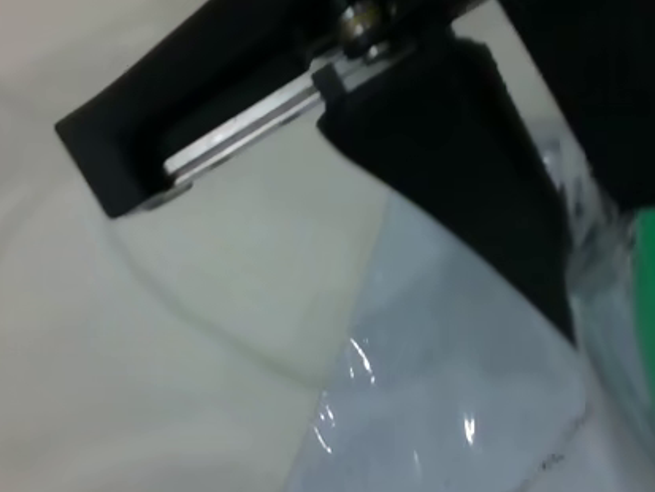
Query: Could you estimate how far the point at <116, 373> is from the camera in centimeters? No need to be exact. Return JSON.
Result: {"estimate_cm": 36}
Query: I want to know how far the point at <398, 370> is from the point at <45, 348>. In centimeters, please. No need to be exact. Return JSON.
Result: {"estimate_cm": 14}
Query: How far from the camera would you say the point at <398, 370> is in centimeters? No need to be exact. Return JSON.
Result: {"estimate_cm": 31}
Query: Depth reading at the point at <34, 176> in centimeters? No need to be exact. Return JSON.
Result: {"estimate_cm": 40}
